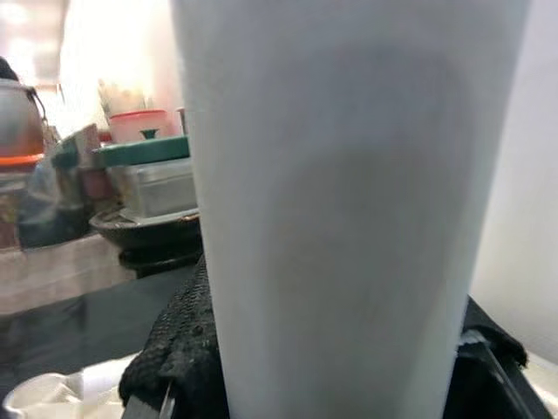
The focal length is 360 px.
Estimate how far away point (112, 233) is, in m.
0.886
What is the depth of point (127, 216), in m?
0.926
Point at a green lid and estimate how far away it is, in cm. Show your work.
Position in the image: (163, 147)
Endpoints: (139, 141), (142, 163)
Size in pixels = √((142 - 139)² + (163 - 141)²) = 22 px
Actual size ≈ 5.2 cm
Depth = focal length · actual size / size in pixels = 360 · 5.2 / 22 = 85.1 cm
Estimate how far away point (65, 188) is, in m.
1.073
